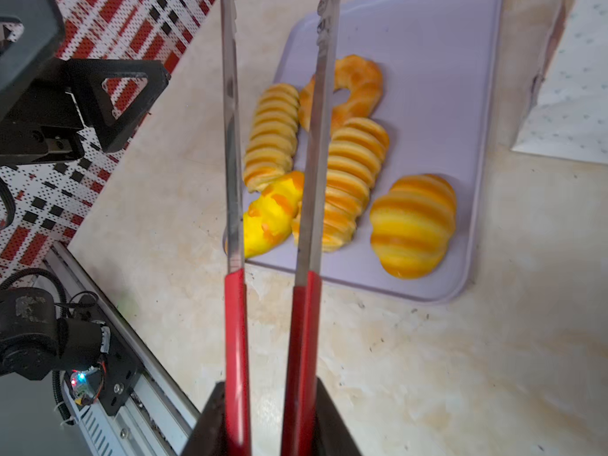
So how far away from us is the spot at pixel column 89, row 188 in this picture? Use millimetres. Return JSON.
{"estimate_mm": 601}
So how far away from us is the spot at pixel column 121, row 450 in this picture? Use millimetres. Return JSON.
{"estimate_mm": 327}
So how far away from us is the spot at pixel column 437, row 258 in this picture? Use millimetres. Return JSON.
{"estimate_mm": 261}
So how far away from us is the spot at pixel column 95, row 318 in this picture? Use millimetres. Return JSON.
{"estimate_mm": 419}
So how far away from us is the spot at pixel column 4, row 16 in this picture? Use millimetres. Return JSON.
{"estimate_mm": 111}
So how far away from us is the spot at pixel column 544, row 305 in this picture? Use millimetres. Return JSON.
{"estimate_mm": 242}
